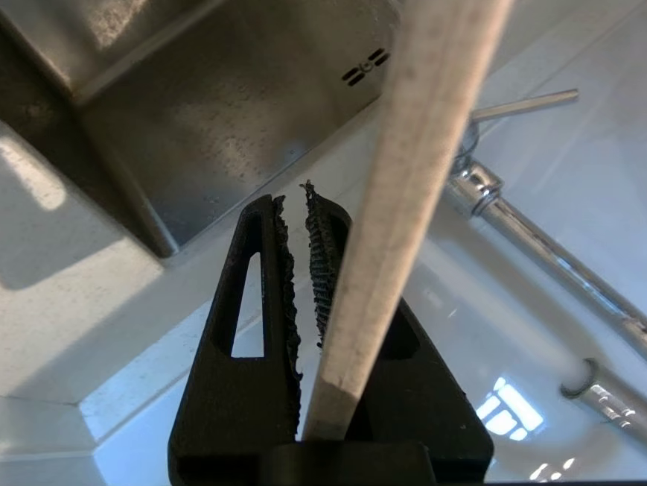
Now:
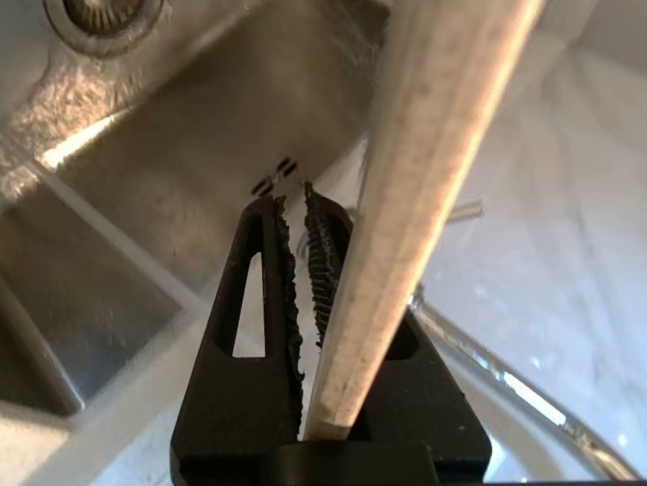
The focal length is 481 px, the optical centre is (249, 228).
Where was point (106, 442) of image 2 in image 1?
[190, 290]
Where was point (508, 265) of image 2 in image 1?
[592, 178]
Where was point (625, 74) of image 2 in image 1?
out of view
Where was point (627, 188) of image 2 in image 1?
out of view
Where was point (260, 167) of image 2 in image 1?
[353, 55]
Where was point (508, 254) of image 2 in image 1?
[593, 167]
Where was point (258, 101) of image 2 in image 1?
out of view
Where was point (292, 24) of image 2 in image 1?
out of view
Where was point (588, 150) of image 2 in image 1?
out of view
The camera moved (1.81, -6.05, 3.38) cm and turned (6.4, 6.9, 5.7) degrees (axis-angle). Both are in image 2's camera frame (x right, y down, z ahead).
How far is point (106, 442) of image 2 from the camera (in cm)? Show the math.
In image 1: (190, 290)
Lens distortion: small
With the camera's turn undone = (190, 290) rotated by (-6.4, -6.9, -5.7) degrees = (138, 356)
Shift in y = 356 − 442 = -86 px
Pixels from centre = 356 − 228 = 128 px
Depth = (focal length × move down − pixels from centre × move ahead) / shift = (481 × (-6.05) − 128 × 3.38) / (-86) = (-2910.05 − 432.64) / (-86) = -3342.69 / (-86) = 38.9 cm
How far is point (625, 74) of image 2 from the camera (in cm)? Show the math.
In image 1: out of view, so can't triangulate
Estimated depth ≈ 55.4 cm
